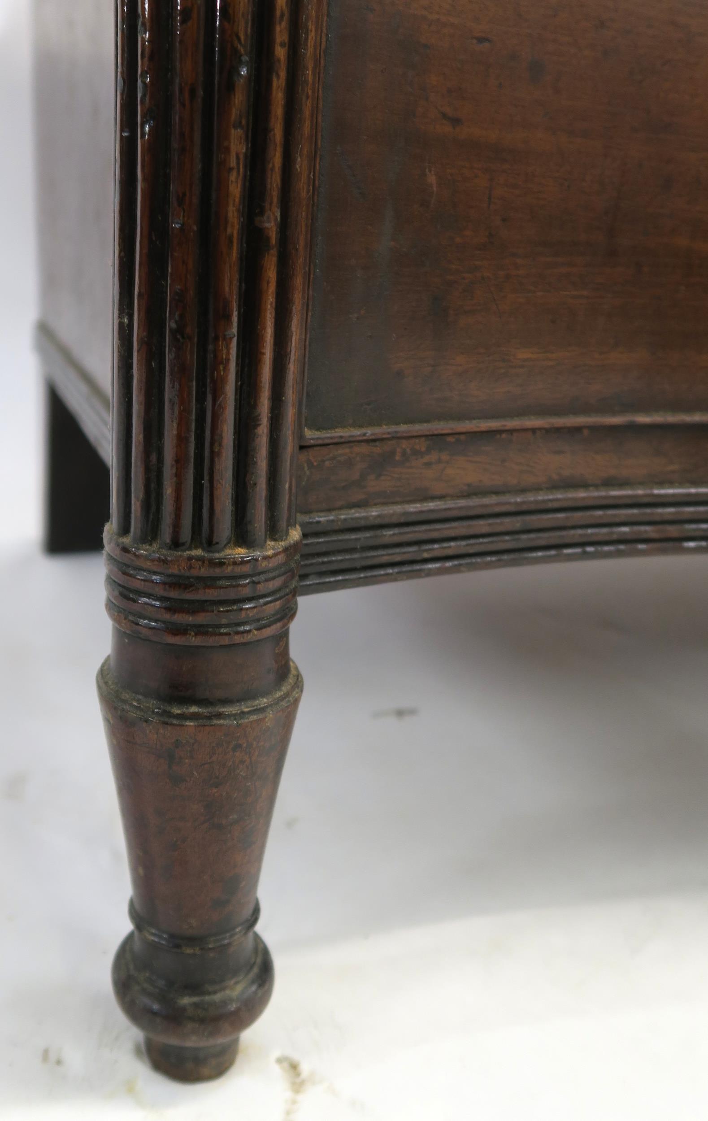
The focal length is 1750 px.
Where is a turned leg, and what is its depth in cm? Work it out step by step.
Pixel: (197, 789)
Edges: (188, 1076), (201, 561)
Span in the image = √((201 - 188)² + (1076 - 561)²) = 515 px
Actual span ≈ 16.0 cm
Depth = focal length × actual span / span in the image = 1750 × 16.0 / 515 = 54.4 cm
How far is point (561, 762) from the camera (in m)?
0.799
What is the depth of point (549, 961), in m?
0.648
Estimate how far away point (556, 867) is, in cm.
70.7
